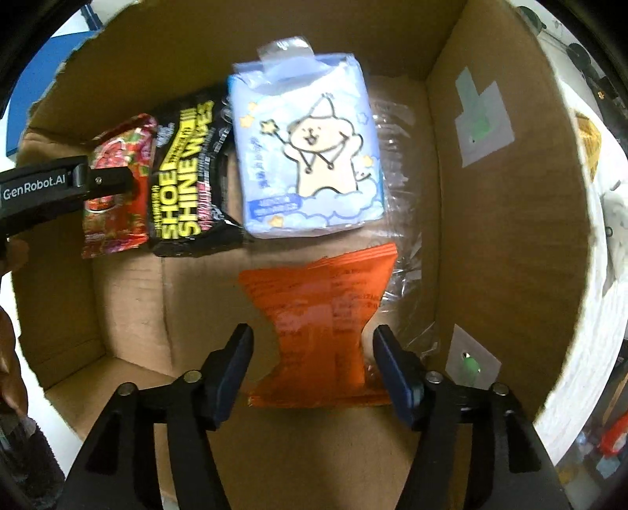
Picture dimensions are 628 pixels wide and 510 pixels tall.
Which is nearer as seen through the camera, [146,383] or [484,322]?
[484,322]

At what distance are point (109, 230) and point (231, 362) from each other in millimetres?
135

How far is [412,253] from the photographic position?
0.133 m

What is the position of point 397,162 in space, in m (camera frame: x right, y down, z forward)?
(0.050, -0.061, 0.126)

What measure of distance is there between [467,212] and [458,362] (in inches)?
2.99

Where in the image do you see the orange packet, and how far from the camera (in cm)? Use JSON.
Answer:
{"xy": [322, 314], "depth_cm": 10.8}

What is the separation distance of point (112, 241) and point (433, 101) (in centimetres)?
23.5

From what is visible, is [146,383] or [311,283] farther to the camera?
[146,383]

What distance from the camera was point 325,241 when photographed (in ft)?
0.451

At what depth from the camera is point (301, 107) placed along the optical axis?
90 millimetres

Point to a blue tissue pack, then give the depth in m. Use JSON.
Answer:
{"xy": [310, 157], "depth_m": 0.095}

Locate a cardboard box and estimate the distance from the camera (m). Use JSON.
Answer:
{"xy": [491, 235], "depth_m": 0.079}

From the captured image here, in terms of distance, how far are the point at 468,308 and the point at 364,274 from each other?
55 millimetres

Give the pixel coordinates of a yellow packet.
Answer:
(589,145)

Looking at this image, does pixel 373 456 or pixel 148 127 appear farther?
pixel 148 127

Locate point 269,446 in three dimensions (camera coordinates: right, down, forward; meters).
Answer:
(-0.026, 0.110, 0.116)

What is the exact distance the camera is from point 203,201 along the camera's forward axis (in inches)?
4.96

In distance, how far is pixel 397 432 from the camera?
0.393ft

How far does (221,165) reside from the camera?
13.2 centimetres

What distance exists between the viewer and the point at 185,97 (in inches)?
5.06

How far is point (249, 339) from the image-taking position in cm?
10.7
